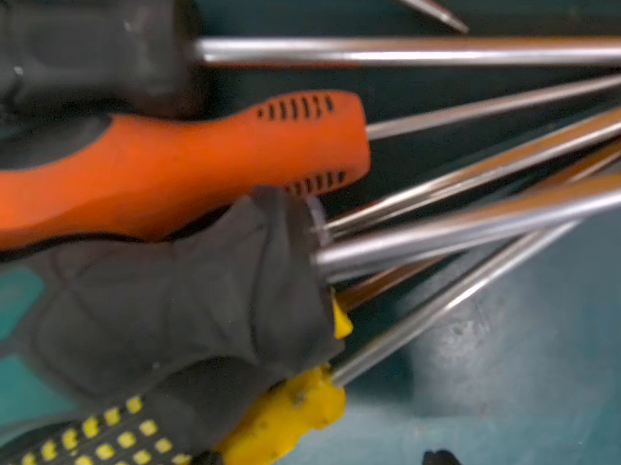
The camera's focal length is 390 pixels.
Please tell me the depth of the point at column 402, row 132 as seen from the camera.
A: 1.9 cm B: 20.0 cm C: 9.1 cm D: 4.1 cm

C

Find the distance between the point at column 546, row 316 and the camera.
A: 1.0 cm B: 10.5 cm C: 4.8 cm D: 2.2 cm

B

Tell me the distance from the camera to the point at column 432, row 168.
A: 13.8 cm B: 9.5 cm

B

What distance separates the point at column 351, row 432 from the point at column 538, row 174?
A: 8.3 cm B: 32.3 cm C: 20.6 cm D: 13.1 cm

A

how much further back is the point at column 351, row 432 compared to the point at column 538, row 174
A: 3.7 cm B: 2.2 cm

B

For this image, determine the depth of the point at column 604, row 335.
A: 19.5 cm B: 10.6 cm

B

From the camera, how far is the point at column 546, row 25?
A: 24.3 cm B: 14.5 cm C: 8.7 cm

C

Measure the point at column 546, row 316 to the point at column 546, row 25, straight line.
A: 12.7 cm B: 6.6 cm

B

